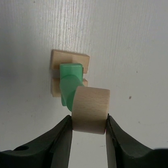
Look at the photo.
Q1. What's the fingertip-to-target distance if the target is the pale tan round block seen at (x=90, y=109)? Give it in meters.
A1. My estimate: 0.017 metres.

